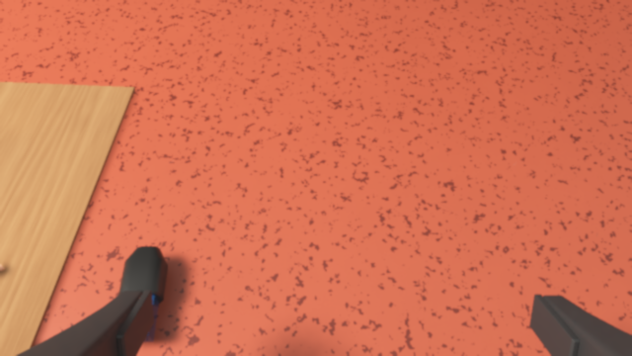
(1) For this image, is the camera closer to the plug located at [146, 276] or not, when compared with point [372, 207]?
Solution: yes
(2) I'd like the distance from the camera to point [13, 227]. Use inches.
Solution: 8.1 in
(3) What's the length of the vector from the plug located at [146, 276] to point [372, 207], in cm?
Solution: 9.6 cm
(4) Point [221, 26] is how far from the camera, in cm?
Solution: 29.4 cm
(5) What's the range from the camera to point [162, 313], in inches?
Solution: 7.3 in
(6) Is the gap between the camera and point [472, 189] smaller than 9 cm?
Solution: no
